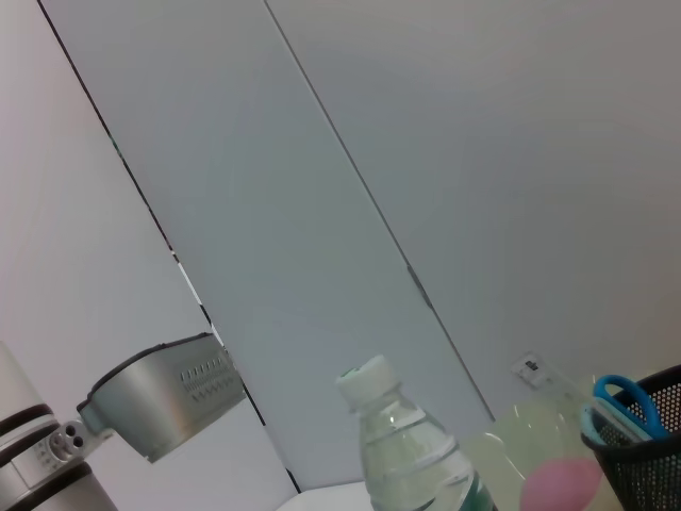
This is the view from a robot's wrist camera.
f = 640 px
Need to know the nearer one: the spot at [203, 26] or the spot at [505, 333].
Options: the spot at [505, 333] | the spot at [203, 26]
the spot at [505, 333]
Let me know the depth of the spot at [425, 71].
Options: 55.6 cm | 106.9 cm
55.6 cm
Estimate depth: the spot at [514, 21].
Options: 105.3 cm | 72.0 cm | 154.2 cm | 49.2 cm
49.2 cm
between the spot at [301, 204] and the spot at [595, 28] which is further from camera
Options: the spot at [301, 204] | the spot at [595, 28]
the spot at [301, 204]
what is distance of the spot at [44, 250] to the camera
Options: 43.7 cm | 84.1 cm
84.1 cm
